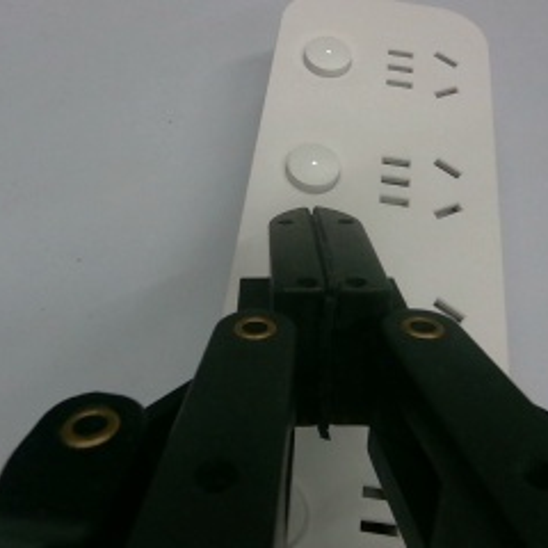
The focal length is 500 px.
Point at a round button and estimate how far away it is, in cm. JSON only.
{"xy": [327, 60], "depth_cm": 15.2}
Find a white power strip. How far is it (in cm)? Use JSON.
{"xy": [375, 142], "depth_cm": 14.2}
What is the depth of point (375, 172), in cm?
13.8
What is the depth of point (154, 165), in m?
0.169
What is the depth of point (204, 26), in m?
0.200
